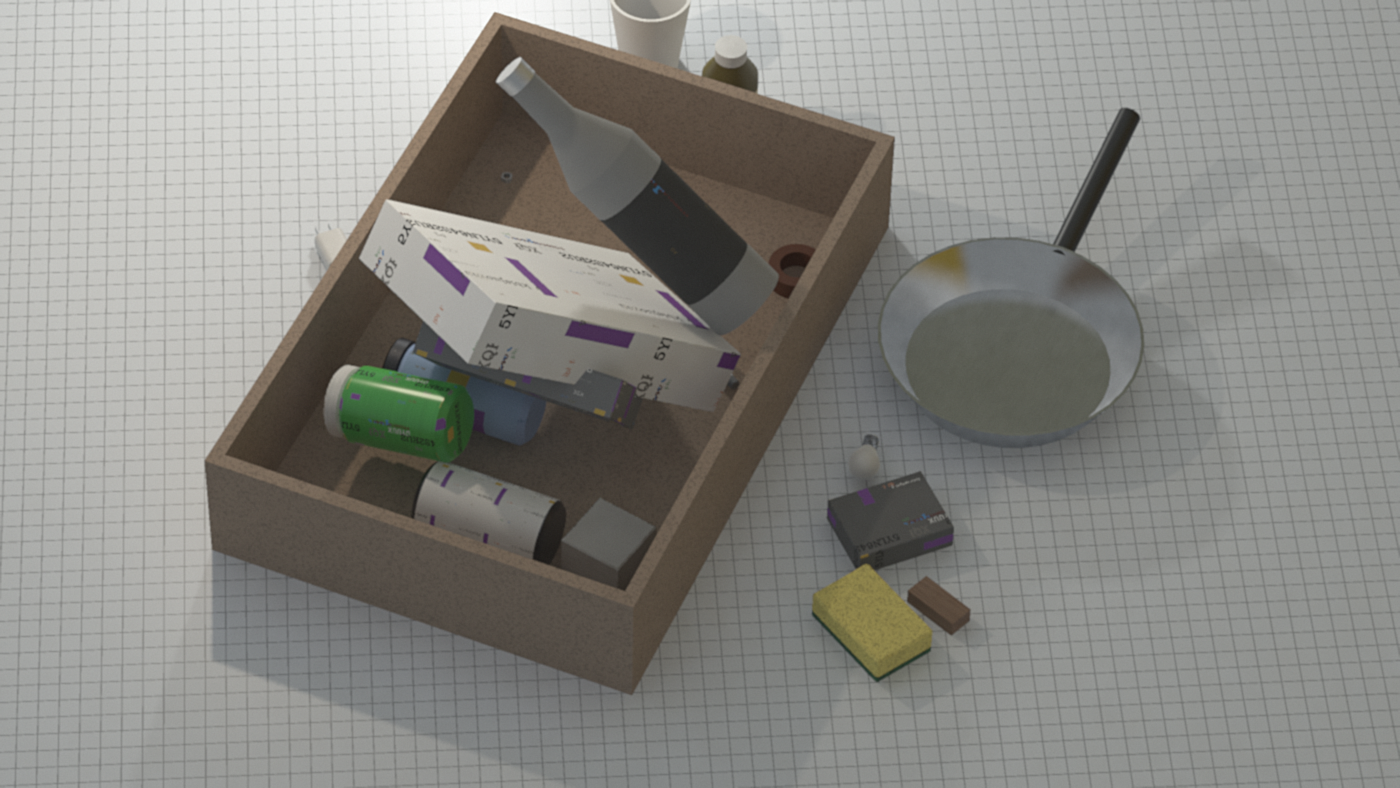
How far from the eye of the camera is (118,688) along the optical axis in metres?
4.310

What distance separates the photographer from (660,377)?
440.8 centimetres

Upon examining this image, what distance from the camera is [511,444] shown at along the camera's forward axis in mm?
4495

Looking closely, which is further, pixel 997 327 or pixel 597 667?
pixel 997 327

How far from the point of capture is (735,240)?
4432mm

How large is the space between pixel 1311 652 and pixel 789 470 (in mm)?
491

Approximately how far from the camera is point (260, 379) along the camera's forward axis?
14.385 feet

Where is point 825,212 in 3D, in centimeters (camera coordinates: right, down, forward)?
(11.6, -16.8, 468.4)

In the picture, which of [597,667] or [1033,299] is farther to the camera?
[1033,299]

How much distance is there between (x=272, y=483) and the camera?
4.307 m

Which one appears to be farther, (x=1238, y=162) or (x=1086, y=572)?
(x=1238, y=162)

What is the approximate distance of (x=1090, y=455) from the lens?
4.503 m

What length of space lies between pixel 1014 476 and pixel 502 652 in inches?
19.45

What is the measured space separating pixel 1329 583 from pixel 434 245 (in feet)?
2.737

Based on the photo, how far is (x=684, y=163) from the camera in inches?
185.61

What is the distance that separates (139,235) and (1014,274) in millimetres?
806

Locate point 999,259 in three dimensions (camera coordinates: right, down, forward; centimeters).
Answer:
(27.4, -12.3, 461.9)
